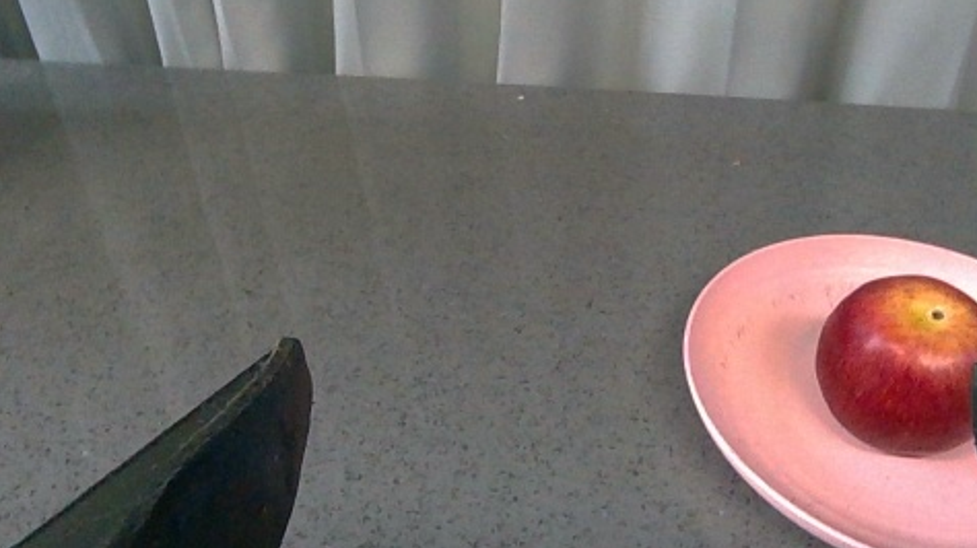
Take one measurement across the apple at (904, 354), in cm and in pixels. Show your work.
Physical size ≈ 8.1 cm
Endpoints: (874, 445), (931, 277)
Apparent size = √((931 − 874)² + (445 − 277)²) = 177 px
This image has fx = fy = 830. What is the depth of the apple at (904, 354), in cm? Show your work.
Depth = focal length × physical size ÷ apparent size = 830 × 8.1 ÷ 177 = 38.0 cm
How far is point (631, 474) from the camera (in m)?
0.378
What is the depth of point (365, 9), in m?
0.728
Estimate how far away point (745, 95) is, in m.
0.743
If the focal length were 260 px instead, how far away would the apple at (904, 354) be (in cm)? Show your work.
Depth = focal length × physical size ÷ apparent size = 260 × 8.1 ÷ 177 = 11.9 cm
